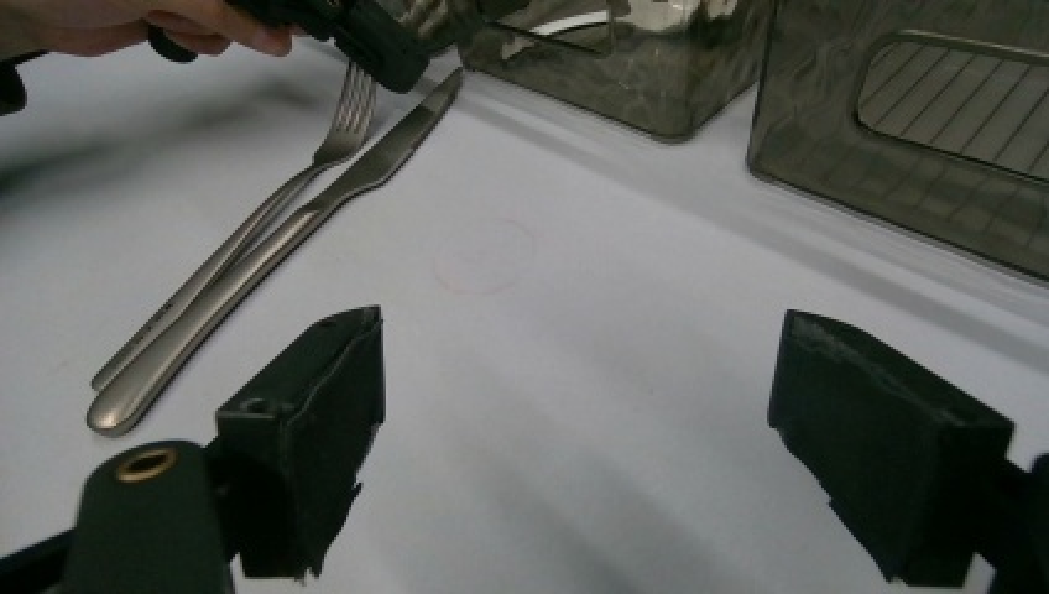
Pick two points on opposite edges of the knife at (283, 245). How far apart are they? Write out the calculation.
Physical size ≈ 22.4 cm
Endpoints: (95, 429), (461, 73)
Size in pixels = sqrt((461 - 95)^2 + (429 - 73)^2) = 511 px
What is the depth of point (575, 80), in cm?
24.3
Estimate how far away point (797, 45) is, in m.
0.164
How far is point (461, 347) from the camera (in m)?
0.176
